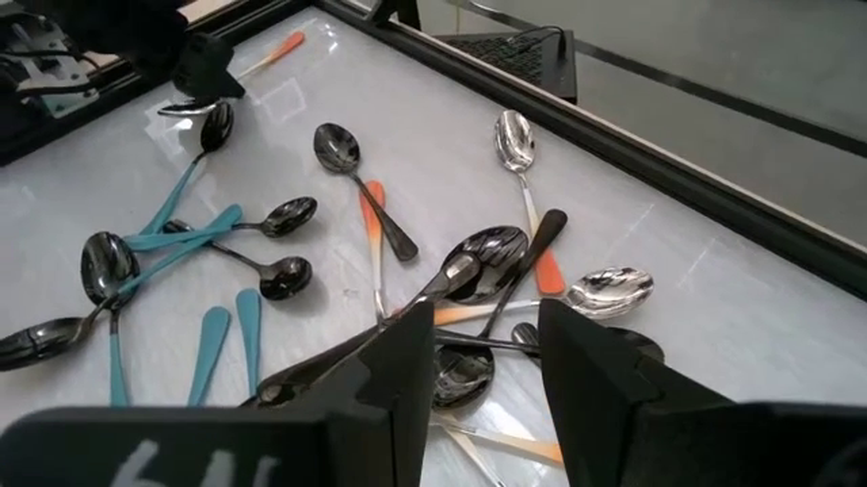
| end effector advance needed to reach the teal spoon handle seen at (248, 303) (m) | 0.194 |
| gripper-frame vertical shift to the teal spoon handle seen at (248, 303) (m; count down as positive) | +0.098 |
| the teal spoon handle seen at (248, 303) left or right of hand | left |
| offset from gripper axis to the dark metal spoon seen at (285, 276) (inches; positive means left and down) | +4.8, +3.0 |
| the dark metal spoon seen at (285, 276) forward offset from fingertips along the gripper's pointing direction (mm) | 194 |
